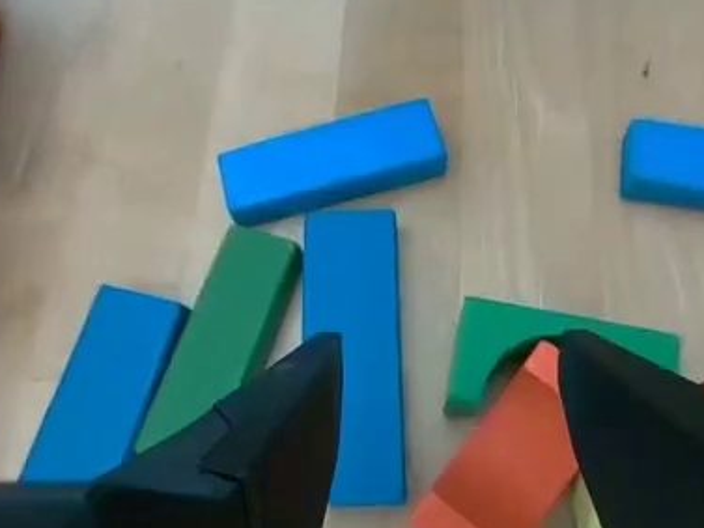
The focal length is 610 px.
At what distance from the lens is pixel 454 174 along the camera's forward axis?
0.707 feet

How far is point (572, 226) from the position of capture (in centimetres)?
20.4

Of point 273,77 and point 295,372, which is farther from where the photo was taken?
point 273,77

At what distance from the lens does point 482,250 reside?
8.04 inches

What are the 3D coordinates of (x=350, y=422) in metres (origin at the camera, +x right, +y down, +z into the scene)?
(0.000, 0.046, 0.174)

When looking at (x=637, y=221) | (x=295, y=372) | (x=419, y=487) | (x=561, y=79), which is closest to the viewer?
(x=295, y=372)

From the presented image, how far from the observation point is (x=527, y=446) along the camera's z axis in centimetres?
15.7

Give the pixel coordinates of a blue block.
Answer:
(355,351)

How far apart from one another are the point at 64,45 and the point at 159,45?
4.0cm

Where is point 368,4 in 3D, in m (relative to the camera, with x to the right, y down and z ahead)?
(0.007, -0.106, 0.247)

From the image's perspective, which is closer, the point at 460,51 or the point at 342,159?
the point at 342,159

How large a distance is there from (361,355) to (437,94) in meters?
0.107

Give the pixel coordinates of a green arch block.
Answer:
[607,333]

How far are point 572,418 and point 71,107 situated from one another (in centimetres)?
22.3

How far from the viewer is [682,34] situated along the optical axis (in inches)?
8.93

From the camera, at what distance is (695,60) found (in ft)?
0.729

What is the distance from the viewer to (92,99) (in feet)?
0.798

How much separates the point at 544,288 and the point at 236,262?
10.1cm

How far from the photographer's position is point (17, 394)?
0.204 m
